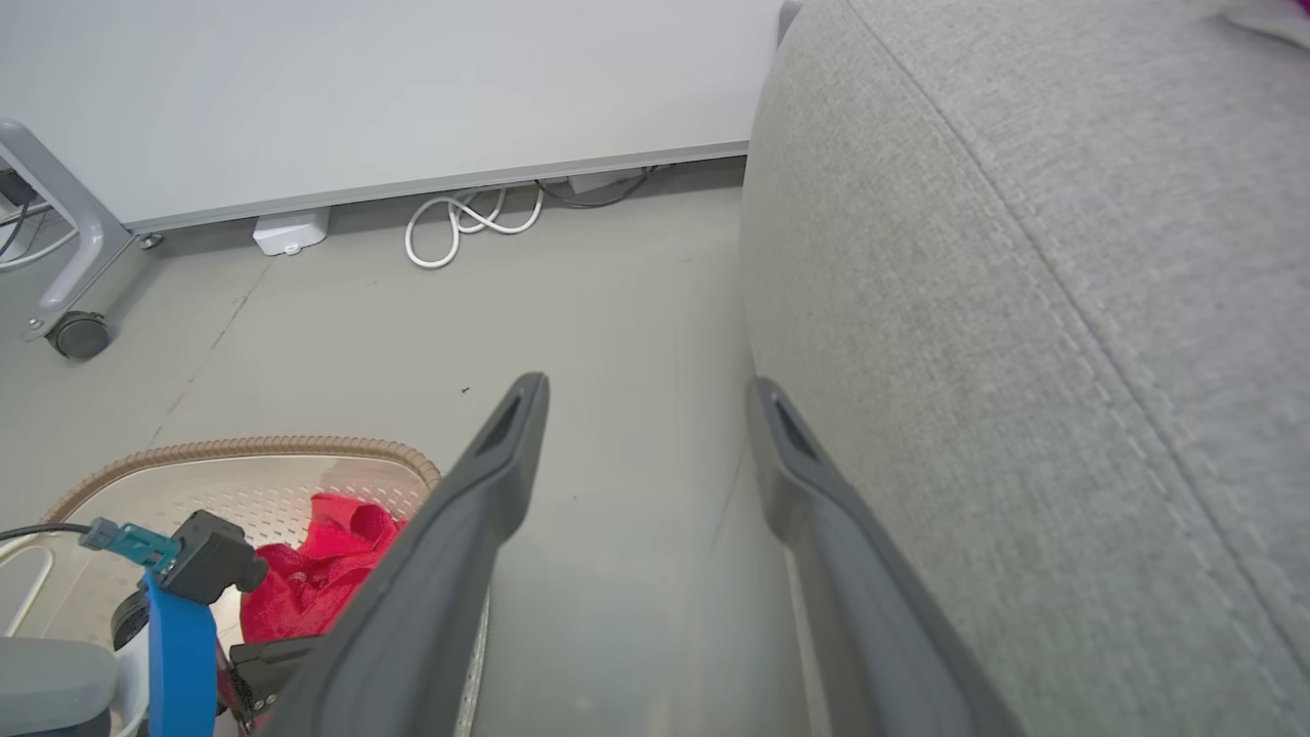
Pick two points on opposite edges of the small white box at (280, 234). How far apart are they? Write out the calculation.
Actual size ≈ 9.8 cm
Endpoints: (254, 238), (326, 228)
Size in the image = √((326 − 254)² + (238 − 228)²) = 73 px
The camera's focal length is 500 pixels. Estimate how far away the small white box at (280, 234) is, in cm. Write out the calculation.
Distance from the camera = focal length × actual size ÷ size in the image = 500 × 9.8 ÷ 73 = 67.1 cm
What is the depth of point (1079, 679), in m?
0.088
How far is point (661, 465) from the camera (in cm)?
46.0
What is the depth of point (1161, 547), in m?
0.084
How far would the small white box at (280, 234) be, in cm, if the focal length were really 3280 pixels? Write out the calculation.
Distance from the camera = focal length × actual size ÷ size in the image = 3280 × 9.8 ÷ 73 = 440.3 cm
